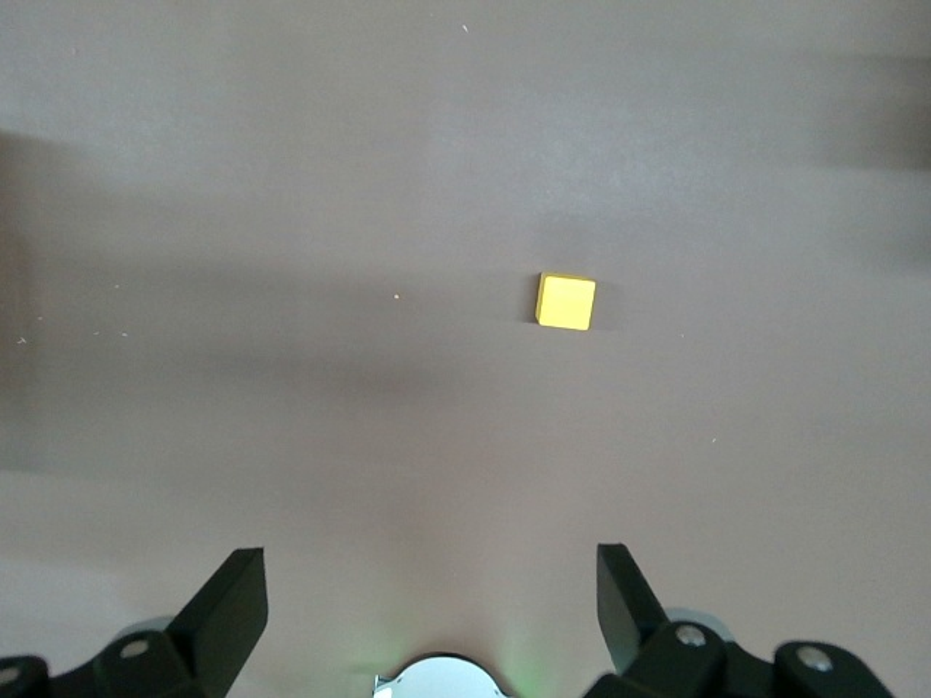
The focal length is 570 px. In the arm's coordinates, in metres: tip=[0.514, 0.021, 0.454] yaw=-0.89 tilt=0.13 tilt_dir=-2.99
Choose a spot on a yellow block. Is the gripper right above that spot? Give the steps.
Yellow block: at (568, 301)
Going straight down, the gripper lands at: (482, 311)
Offset right in the picture ≈ 0.086 m
Offset up in the picture ≈ 0.017 m
Picture right, in the arm's axes = (cos(yaw), sin(yaw)) = (cos(-0.89), sin(-0.89)) = (0.629, -0.777)
Picture up, in the arm's axes = (-sin(yaw), cos(yaw)) = (0.777, 0.629)
Move = offset right * picture right + offset up * picture up = 0.086 * (0.629, -0.777) + 0.017 * (0.777, 0.629) = (0.067, -0.056) m
New position = tip + move = (0.514, 0.021) + (0.067, -0.056) = (0.581, -0.035) m
Distance to move = sqrt(0.067^2 + (-0.056)^2) = 0.087 m
Lined up (within 0.02 m)? 0.087 >= 0.02, so no
